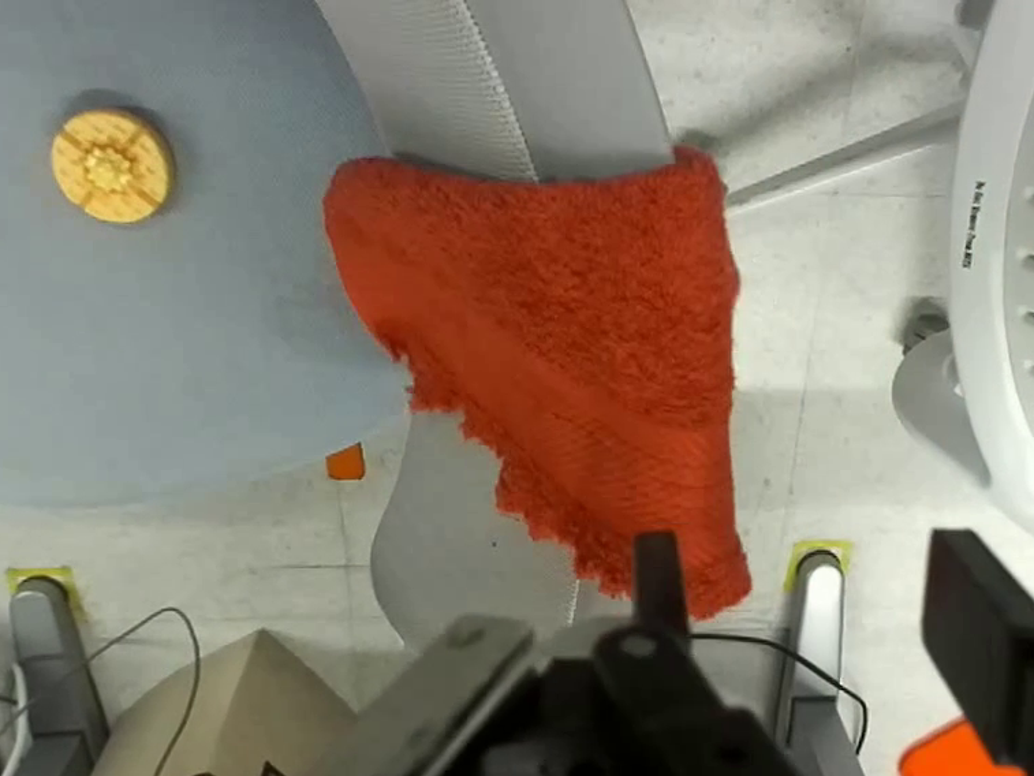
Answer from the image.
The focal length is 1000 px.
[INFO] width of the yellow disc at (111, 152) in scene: 7 centimetres.
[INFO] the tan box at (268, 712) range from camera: 132 centimetres.
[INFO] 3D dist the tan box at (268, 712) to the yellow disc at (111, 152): 85 centimetres.
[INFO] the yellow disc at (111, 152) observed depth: 65 centimetres.
